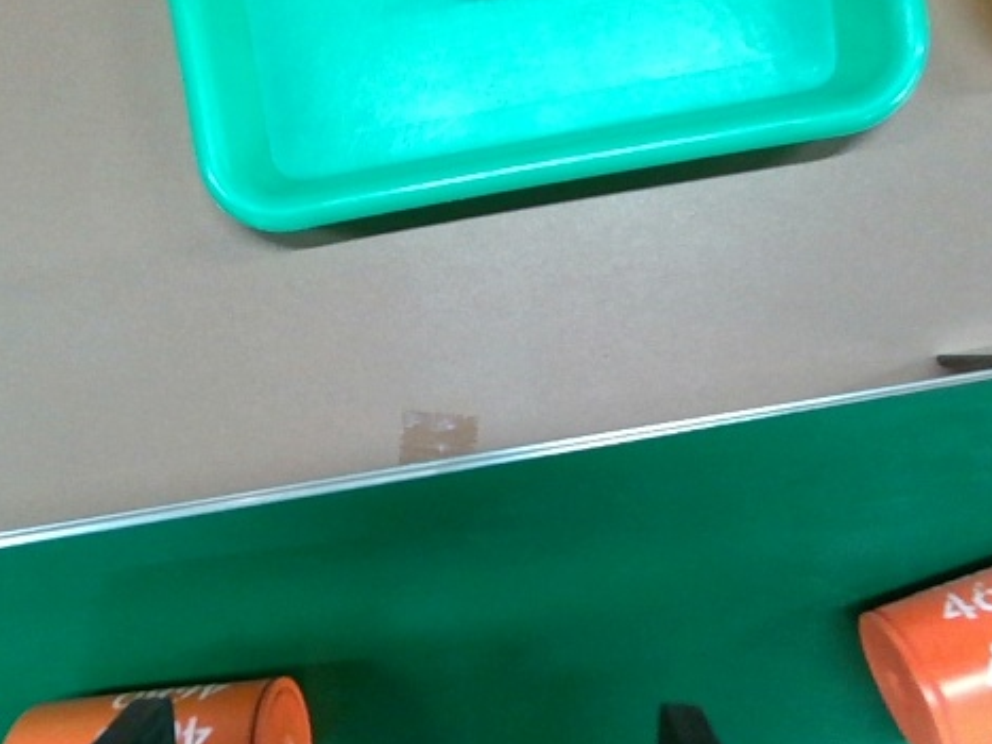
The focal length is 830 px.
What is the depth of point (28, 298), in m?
0.32
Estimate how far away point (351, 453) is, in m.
0.32
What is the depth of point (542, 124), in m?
0.30
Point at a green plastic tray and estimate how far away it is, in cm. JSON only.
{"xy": [362, 81], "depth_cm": 30.7}
